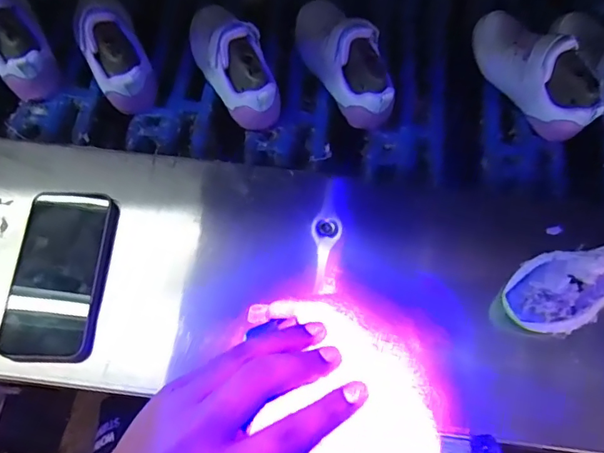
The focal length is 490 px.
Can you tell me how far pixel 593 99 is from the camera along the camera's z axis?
527 millimetres

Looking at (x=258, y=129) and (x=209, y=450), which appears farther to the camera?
(x=258, y=129)

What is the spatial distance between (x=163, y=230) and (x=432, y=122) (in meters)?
0.339

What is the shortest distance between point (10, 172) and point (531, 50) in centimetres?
59.2

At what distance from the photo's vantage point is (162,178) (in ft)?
1.704

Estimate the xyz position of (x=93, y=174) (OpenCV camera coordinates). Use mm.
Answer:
(-220, -55, 519)

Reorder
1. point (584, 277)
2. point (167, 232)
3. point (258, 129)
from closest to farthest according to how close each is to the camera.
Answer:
point (584, 277) < point (167, 232) < point (258, 129)

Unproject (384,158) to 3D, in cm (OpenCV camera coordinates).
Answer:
(9.7, -8.0, 57.1)

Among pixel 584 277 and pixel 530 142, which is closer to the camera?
pixel 584 277

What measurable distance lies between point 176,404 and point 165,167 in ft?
1.082

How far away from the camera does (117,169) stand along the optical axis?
0.522 metres

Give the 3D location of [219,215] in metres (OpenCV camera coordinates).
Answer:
(-0.085, -0.012, 0.507)

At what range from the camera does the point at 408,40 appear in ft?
2.131

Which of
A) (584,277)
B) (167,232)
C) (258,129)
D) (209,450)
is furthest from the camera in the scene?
(258,129)

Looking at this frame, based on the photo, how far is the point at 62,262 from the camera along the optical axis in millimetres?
470

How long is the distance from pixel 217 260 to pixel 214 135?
0.575 feet

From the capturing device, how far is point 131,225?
50.5cm

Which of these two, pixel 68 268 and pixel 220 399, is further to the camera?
pixel 68 268

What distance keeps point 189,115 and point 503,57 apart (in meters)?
0.385

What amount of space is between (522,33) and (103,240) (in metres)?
0.523

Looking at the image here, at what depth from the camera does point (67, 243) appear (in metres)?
0.477

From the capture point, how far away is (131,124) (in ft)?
1.920

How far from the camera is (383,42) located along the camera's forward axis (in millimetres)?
638
